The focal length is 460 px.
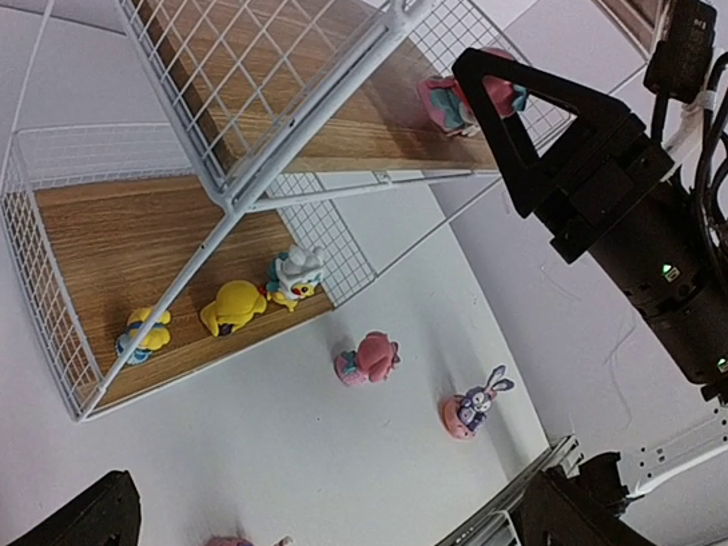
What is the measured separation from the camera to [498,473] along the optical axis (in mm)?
572

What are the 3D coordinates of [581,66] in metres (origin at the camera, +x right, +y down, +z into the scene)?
(0.415, -0.385, 0.730)

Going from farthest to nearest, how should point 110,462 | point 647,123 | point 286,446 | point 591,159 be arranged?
point 647,123 > point 286,446 > point 110,462 > point 591,159

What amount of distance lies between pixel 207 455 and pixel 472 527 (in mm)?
336

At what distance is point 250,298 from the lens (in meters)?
0.346

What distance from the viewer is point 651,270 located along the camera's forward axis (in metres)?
0.184

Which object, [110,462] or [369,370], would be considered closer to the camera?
[110,462]

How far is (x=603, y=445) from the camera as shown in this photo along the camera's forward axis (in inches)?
27.42

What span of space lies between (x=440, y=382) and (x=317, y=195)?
465mm

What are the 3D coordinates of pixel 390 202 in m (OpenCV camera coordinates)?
(0.045, -0.117, 0.747)

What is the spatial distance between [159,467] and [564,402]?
69.2 cm

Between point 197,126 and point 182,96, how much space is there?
0.046 feet

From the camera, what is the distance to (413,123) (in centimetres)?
24.8

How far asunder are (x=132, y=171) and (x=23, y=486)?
0.301 m

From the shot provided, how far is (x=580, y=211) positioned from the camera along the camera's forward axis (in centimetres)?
17.5

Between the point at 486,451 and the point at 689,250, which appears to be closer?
the point at 689,250

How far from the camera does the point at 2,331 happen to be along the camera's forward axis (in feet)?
0.811

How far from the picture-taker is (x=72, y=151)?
35.8cm

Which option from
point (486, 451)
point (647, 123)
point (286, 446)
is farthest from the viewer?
point (647, 123)

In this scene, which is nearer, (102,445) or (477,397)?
(102,445)

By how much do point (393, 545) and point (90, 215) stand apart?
1.359 ft

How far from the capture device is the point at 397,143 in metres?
0.216

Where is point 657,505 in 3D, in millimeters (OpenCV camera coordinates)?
(532, 412, 626)
